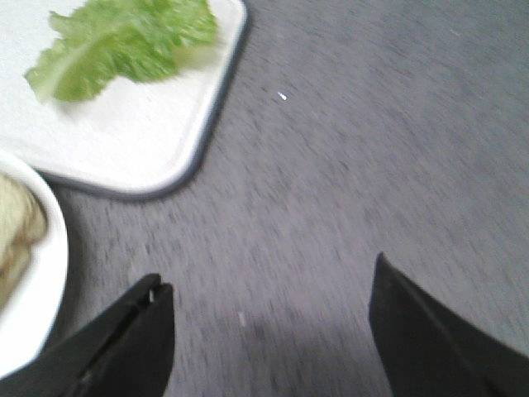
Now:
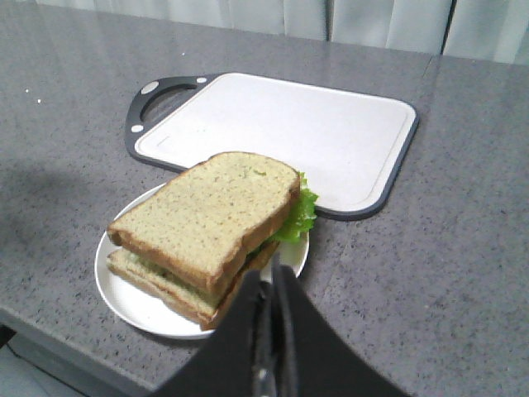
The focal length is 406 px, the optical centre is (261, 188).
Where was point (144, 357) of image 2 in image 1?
out of view
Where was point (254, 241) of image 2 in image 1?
out of view
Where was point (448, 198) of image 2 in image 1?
[281, 148]
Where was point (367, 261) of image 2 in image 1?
[168, 272]
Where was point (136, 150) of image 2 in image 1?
out of view
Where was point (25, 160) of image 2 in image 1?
out of view
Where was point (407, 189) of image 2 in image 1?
[229, 139]
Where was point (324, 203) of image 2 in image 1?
[106, 178]
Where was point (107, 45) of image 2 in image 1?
out of view
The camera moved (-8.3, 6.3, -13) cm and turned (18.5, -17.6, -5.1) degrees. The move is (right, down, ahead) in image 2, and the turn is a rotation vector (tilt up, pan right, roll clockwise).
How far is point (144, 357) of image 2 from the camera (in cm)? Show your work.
Match in image 1: out of view, so can't triangulate
Depth ≈ 30.0 cm
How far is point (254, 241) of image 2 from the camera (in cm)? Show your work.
Match in image 1: out of view, so can't triangulate
Depth ≈ 30.2 cm
